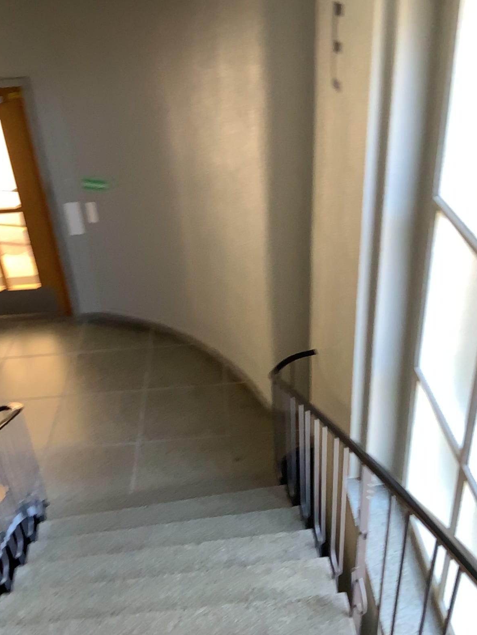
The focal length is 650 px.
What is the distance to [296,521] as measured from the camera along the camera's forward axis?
3.74m

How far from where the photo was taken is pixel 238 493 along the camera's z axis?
4313 millimetres

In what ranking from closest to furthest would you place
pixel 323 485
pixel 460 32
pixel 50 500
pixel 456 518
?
pixel 460 32, pixel 456 518, pixel 323 485, pixel 50 500

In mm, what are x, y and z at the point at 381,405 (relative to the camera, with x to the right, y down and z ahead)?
(731, 454, 3332)

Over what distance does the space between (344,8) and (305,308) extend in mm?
2275

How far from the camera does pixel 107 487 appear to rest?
4575 mm

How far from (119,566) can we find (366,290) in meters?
1.90

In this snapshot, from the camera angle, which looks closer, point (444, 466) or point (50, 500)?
point (444, 466)

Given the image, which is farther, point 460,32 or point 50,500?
point 50,500

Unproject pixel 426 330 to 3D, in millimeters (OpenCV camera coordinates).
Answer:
(884, 59, 3056)

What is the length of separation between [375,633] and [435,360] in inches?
50.5

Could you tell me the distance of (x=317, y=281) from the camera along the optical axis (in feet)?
14.6

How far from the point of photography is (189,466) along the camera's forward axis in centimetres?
489

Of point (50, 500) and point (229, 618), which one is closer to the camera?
point (229, 618)

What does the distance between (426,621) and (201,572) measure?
106 cm

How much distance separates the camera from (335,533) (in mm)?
3081

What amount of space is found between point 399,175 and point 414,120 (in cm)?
23

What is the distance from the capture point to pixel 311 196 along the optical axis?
434 centimetres

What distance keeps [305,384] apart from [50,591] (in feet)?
7.57

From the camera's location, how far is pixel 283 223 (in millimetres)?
4527

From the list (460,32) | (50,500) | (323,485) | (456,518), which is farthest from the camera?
(50,500)

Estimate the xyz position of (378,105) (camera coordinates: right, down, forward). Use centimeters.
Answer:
(56, -85, 258)

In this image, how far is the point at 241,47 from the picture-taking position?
167 inches
